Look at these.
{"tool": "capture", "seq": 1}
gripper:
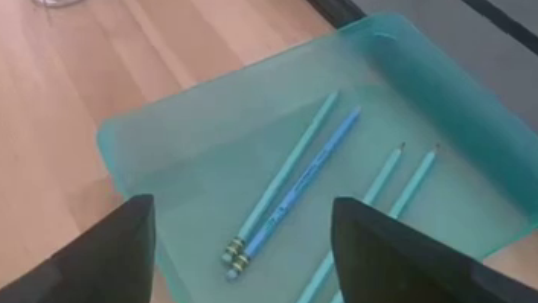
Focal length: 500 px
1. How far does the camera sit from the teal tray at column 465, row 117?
The camera is 38.9 cm from the teal tray at column 465, row 117.
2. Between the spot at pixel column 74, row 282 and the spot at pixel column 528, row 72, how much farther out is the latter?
Something like 166.3 cm.
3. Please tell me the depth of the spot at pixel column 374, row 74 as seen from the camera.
Roughly 43.6 cm.
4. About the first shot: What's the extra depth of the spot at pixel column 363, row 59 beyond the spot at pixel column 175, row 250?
It's 9.4 cm deeper.
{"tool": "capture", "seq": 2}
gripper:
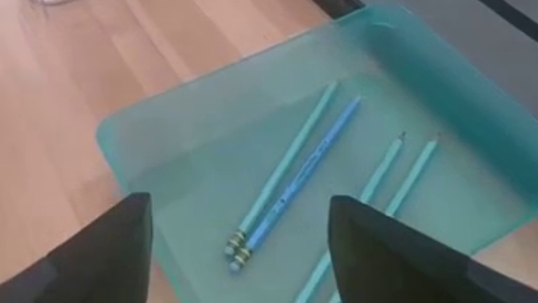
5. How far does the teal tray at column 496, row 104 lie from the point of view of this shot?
It's about 36.6 cm away.
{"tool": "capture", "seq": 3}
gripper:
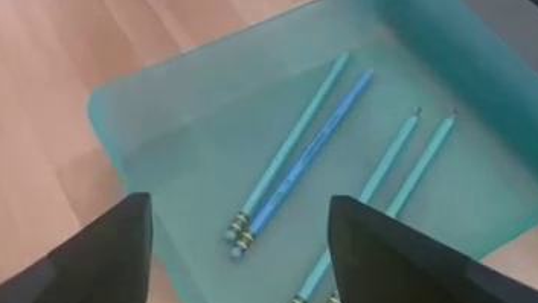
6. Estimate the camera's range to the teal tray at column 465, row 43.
I'd estimate 36.2 cm.
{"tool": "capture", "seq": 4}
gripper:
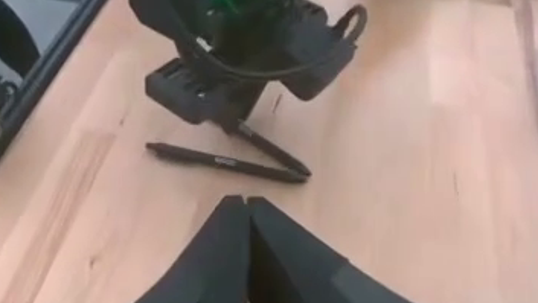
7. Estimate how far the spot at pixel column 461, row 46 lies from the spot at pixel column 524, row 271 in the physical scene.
About 26.7 cm, straight-line.
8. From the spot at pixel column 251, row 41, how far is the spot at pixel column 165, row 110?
The distance is about 16.6 cm.
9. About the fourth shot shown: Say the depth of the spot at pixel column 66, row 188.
About 40.2 cm.
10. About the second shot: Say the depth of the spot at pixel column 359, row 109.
It's 41.5 cm away.
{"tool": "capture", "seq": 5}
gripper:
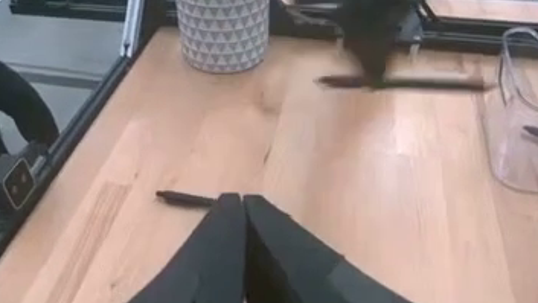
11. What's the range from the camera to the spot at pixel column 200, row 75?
The camera is 70.8 cm from the spot at pixel column 200, row 75.
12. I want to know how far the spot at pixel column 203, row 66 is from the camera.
About 71.0 cm.
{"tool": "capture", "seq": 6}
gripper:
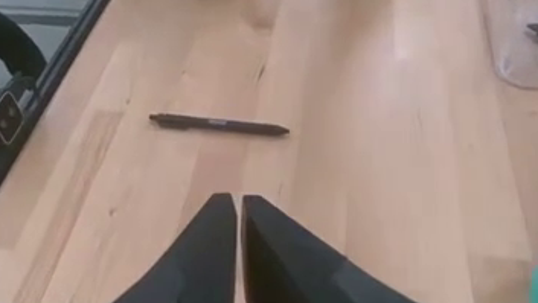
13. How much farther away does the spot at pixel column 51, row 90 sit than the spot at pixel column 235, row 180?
The spot at pixel column 51, row 90 sits 8.1 cm further back.
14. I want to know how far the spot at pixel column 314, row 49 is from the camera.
58.4 cm or so.
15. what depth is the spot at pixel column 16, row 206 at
Around 43.3 cm.
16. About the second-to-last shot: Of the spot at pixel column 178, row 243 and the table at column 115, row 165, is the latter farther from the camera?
yes
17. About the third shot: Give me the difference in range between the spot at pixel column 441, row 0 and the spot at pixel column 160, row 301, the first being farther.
About 7.6 cm.
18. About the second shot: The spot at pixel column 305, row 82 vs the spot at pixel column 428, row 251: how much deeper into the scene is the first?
By about 32.5 cm.
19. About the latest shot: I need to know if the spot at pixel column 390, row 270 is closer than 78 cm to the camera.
yes
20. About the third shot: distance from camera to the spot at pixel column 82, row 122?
Around 33.8 cm.
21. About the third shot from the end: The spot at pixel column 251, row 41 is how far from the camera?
Roughly 33.5 cm from the viewpoint.
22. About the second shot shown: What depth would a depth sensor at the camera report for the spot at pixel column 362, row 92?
About 42.5 cm from the camera.
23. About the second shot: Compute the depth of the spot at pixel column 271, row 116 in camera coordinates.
Estimated at 40.2 cm.
